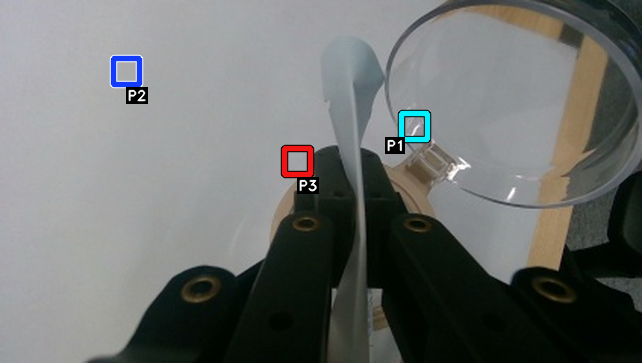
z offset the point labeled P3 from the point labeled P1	116 millimeters
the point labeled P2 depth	267 millimeters
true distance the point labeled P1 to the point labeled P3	130 millimeters
